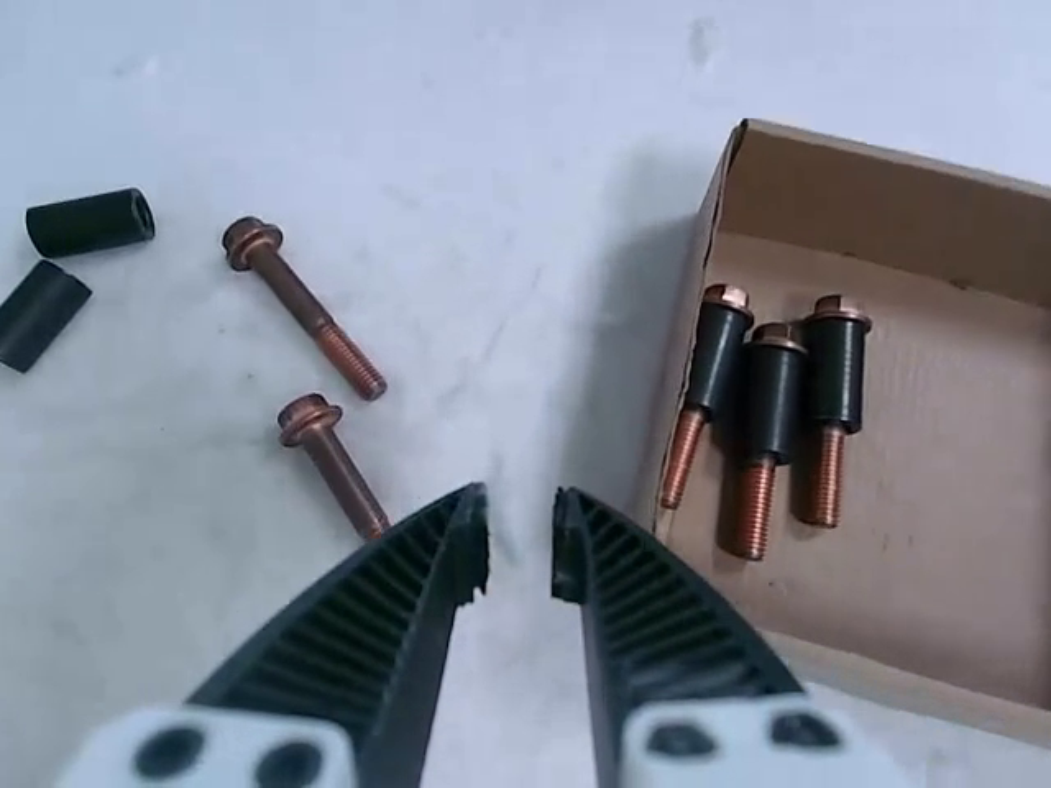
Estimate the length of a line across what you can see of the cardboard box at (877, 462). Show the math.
Physical size ≈ 15.5 cm
Edges: (829, 680), (943, 163)
Size in pixels = √((943 − 829)² + (680 − 163)²) = 529 px
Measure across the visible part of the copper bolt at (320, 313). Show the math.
Physical size ≈ 6.9 cm
Edges: (231, 224), (380, 373)
Size in pixels = √((380 − 231)² + (373 − 224)²) = 211 px
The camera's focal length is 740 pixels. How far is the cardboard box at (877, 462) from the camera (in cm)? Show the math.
Depth = focal length × physical size / size in pixels = 740 × 15.5 / 529 = 21.7 cm
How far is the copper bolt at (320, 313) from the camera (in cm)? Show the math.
Depth = focal length × physical size / size in pixels = 740 × 6.9 / 211 = 24.2 cm
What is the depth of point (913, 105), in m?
0.301
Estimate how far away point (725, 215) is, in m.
0.258
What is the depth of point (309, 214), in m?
0.269
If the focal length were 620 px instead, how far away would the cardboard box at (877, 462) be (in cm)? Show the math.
Depth = focal length × physical size / size in pixels = 620 × 15.5 / 529 = 18.2 cm
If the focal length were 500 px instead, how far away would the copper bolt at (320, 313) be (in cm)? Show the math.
Depth = focal length × physical size / size in pixels = 500 × 6.9 / 211 = 16.4 cm
